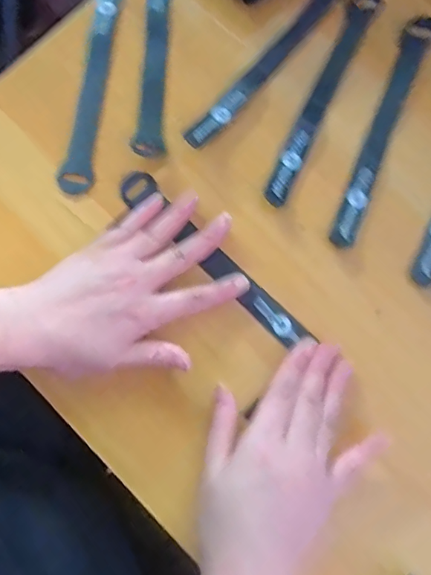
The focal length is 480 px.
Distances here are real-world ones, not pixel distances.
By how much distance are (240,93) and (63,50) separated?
15.1 centimetres

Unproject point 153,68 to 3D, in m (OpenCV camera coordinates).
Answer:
(-0.050, -0.176, 0.365)

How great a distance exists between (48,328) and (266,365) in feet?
0.497

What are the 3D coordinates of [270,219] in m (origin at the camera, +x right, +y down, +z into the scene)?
(0.041, -0.053, 0.358)

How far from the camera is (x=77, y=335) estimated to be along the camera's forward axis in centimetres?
30.8

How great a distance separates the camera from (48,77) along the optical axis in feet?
1.244

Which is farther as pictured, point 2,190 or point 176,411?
point 2,190

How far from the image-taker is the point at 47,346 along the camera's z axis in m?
0.305

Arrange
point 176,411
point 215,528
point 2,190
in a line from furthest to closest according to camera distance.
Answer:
point 2,190 > point 176,411 > point 215,528

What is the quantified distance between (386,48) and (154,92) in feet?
0.640

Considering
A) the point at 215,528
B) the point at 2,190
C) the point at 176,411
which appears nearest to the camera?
the point at 215,528

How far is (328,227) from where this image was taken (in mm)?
358

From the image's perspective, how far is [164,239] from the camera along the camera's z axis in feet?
1.113

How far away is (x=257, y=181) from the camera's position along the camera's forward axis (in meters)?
0.358

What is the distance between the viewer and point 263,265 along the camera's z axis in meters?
0.351

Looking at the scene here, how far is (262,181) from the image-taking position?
0.358m

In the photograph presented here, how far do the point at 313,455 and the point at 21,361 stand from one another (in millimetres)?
192

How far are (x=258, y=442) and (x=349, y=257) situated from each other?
14.6 cm

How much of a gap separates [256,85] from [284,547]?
12.87 inches

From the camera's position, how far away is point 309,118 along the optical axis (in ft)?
1.203

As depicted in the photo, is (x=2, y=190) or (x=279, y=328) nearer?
(x=279, y=328)

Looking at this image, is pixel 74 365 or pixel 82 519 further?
pixel 82 519

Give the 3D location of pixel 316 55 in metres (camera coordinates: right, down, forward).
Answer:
(0.083, -0.192, 0.376)
